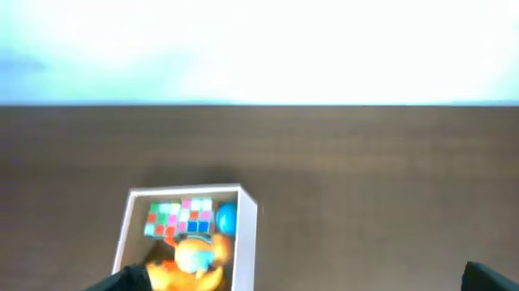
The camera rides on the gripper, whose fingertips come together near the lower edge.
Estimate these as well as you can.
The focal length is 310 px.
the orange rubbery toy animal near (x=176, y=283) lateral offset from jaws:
left 7.4 inches
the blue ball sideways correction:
left 4.7 inches
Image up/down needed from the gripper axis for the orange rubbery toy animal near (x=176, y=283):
down
